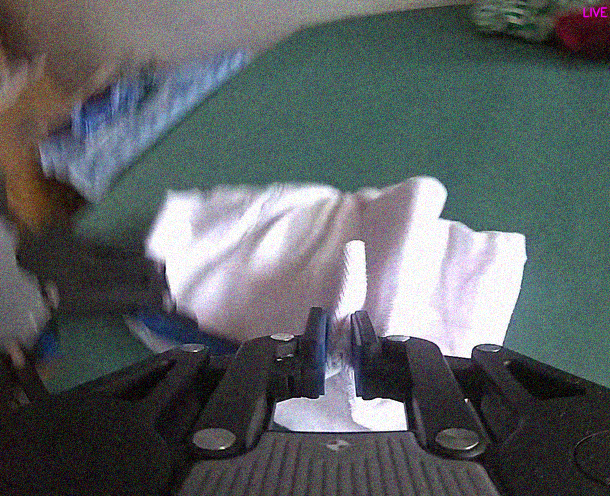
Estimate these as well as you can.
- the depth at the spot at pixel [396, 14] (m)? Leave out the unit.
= 0.639
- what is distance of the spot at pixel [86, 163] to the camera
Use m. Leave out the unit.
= 0.767
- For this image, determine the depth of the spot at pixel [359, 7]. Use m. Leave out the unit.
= 0.691
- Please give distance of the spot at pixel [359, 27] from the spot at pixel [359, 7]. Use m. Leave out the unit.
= 0.074
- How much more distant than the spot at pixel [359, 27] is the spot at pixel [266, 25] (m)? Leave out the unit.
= 0.185
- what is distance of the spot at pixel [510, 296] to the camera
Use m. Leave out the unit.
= 0.193
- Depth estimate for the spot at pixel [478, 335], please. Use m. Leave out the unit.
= 0.166
